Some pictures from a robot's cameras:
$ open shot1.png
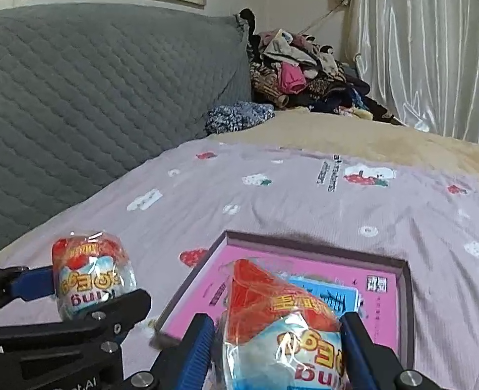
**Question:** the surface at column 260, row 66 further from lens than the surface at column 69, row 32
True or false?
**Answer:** true

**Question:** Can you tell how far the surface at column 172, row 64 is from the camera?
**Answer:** about 43.9 in

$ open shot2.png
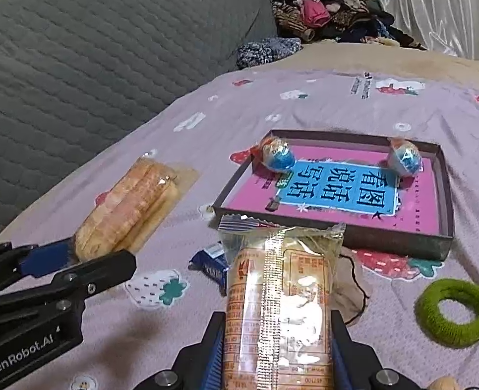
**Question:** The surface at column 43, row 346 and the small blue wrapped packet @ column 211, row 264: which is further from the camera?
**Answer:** the small blue wrapped packet @ column 211, row 264

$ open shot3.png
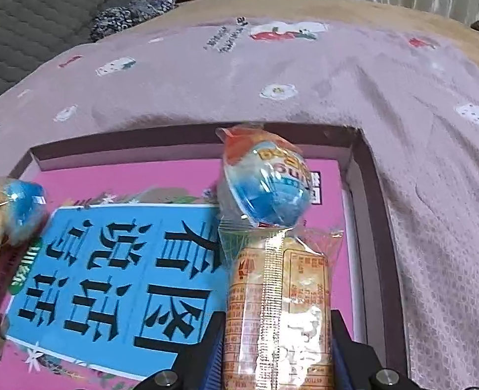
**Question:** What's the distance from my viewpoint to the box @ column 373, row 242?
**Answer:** about 5.9 in

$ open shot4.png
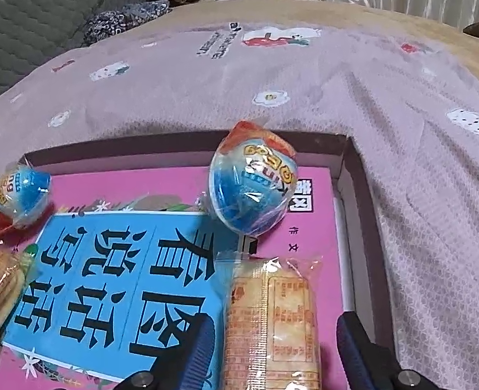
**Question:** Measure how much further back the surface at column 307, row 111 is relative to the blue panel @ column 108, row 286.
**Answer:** about 4.1 in

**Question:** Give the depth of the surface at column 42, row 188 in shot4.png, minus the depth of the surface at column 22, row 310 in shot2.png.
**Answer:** 4.1 in

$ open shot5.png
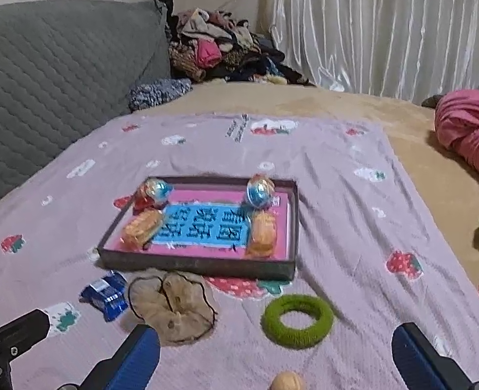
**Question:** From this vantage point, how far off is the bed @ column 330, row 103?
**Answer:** about 51.0 in

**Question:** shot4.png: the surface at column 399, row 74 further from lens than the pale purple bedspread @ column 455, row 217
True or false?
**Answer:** true

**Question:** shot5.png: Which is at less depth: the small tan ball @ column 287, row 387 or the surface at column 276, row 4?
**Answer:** the small tan ball @ column 287, row 387

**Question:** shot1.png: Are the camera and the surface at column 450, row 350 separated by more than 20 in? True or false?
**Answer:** false

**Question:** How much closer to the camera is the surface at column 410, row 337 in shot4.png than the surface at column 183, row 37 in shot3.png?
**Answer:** 15.9 in

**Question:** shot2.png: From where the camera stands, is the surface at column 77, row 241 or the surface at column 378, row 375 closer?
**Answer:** the surface at column 378, row 375

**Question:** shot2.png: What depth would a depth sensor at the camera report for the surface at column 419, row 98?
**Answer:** about 25.3 in

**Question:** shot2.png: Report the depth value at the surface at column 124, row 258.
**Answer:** about 6.6 in

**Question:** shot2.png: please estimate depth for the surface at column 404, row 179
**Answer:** about 16.1 in

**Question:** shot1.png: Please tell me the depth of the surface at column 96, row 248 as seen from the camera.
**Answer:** about 6.4 in

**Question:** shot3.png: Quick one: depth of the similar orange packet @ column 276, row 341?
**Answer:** about 3.6 in

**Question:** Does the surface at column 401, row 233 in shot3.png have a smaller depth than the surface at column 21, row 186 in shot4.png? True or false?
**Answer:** true

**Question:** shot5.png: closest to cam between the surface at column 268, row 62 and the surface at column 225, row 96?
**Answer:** the surface at column 225, row 96

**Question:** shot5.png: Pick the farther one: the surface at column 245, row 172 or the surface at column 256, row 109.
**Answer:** the surface at column 256, row 109

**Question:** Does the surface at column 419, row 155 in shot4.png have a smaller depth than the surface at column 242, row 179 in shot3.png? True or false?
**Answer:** false

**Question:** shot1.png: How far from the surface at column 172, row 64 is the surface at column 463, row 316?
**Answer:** about 47.4 in

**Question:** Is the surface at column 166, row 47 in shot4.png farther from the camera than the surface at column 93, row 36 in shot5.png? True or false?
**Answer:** false

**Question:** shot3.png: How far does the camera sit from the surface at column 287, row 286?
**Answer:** about 4.1 in

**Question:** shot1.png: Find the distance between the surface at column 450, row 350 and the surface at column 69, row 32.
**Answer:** about 42.9 in

